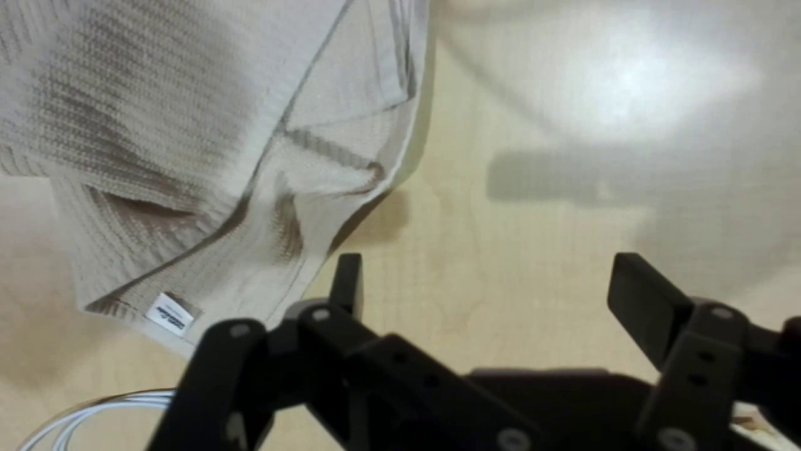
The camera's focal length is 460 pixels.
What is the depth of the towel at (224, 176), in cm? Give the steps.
True size ≈ 21.0 cm
Opposite edges: (19, 176), (403, 176)
Apparent size = 403 − 19 = 384 px
Depth = focal length × true size ÷ apparent size = 460 × 21.0 ÷ 384 = 25.2 cm
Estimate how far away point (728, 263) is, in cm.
28.9
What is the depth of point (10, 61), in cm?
23.4
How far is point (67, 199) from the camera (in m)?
0.22
